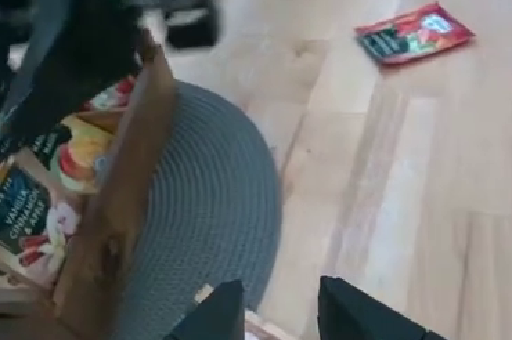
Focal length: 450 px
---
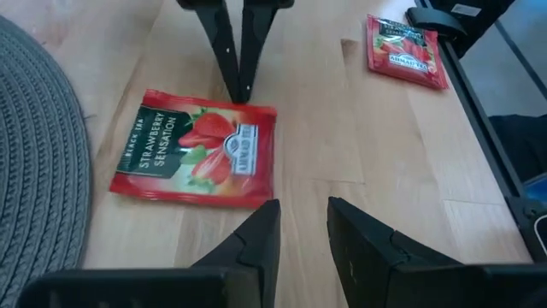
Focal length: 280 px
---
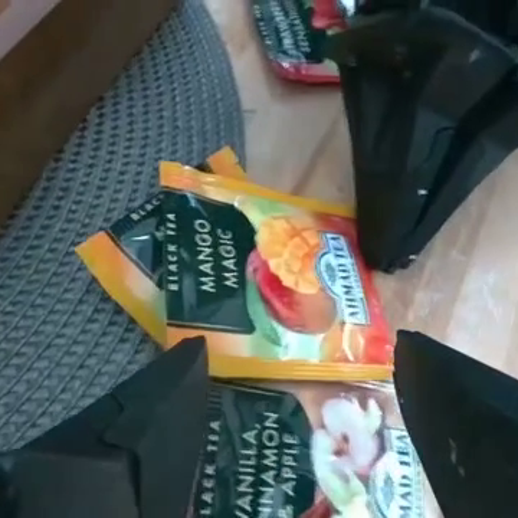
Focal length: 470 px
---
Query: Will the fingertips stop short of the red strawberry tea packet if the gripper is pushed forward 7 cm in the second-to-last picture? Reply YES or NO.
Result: NO.
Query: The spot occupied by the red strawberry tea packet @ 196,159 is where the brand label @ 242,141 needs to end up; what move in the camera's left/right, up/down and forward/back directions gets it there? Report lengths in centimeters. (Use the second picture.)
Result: left 2.2; down 1.0; back 1.1
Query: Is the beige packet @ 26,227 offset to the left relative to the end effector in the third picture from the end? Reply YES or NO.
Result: YES.
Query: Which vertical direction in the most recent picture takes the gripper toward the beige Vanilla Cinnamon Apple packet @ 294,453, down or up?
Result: down
